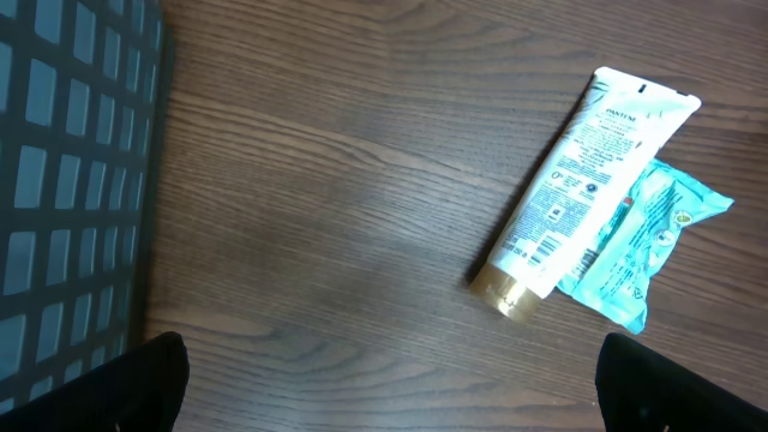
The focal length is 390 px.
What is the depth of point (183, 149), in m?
0.306
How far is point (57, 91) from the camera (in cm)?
17.5
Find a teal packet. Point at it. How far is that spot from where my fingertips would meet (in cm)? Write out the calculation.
Where the fingertips would meet: at (381, 355), depth ≈ 9.5 cm
Teal packet: at (641, 245), depth ≈ 28.2 cm
Ahead = object depth - fingertip depth = 28.2 - 9.5 = 18.7 cm
Right of the fingertips ≈ 18.8 cm
Down from the fingertips ≈ -1.3 cm
Distance = sqrt(ahead^2 + right^2 + down^2) = sqrt(18.7^2 + 18.8^2 + (-1.3)^2) = 26.5 cm
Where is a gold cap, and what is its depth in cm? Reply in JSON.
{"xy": [507, 292], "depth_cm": 27.2}
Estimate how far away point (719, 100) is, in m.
0.323
